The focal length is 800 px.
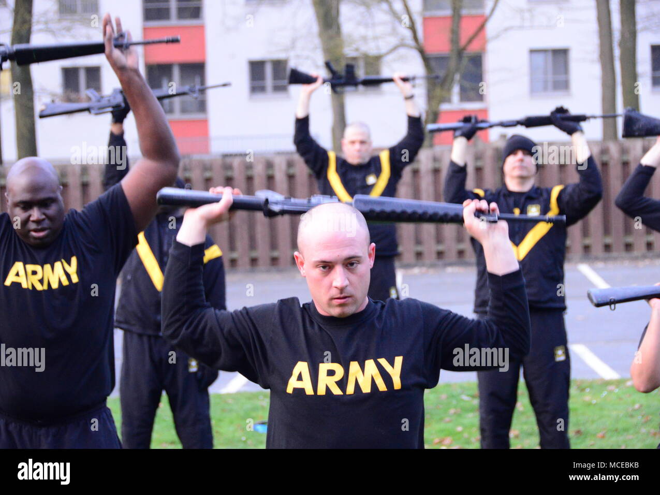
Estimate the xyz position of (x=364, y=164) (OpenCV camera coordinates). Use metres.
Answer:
(0.32, -0.77, 7.40)

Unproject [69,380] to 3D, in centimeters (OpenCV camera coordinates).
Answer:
(-120, 61, 367)

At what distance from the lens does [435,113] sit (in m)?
20.2

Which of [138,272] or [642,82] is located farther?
[642,82]

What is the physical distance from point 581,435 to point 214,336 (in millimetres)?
4444

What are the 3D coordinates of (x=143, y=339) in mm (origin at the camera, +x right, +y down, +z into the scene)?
(-1294, 636, 5528)

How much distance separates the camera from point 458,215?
3019mm

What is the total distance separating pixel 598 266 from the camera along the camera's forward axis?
1568 cm

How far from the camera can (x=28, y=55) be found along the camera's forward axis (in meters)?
3.49

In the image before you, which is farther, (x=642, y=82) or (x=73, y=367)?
(x=642, y=82)

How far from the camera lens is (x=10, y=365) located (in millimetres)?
3643

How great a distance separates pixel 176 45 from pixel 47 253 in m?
27.5

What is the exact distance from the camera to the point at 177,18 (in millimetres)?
30784

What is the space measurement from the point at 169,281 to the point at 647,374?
2174 mm

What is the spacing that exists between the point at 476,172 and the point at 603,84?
391 cm

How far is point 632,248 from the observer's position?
1656 cm

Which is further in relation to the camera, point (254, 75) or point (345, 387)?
point (254, 75)

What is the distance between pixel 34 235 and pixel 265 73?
27926mm

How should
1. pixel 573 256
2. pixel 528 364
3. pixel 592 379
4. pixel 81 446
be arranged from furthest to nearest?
pixel 573 256
pixel 592 379
pixel 528 364
pixel 81 446

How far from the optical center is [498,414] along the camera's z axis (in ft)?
18.0

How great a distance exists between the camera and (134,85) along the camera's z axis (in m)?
3.53

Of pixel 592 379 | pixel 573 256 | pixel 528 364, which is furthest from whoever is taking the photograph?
pixel 573 256

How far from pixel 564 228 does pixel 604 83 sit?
13333mm
